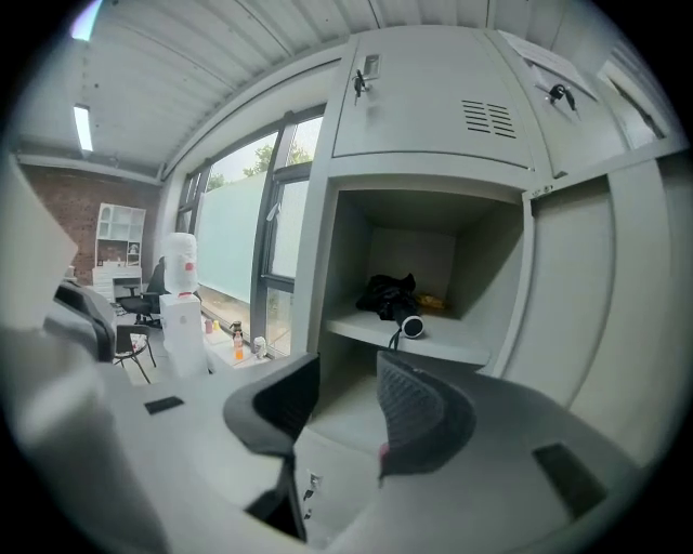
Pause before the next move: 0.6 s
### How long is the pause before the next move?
The pause before the next move is 0.6 seconds.

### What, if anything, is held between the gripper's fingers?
Nothing is held between the gripper's fingers.

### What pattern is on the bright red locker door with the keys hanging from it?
The locker door is light grey, not red.

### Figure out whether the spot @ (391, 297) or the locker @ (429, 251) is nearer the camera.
The spot @ (391, 297) is closer.

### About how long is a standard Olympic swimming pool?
A standard Olympic swimming pool is 50 metres long.

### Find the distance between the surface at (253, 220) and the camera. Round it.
The camera is 131 centimetres from the surface at (253, 220).

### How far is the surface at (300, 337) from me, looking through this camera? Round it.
Maybe 22 centimetres.

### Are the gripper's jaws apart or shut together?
Open, with a gap between them.

